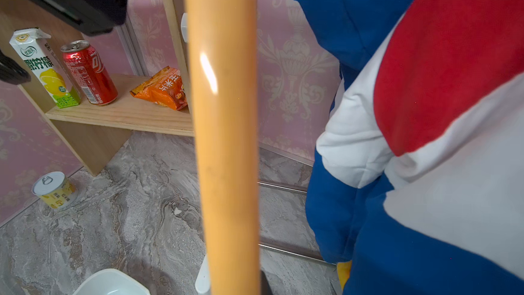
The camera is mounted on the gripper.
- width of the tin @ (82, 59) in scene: 6 centimetres.
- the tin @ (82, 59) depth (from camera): 41 centimetres.
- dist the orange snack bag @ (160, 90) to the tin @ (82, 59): 16 centimetres.
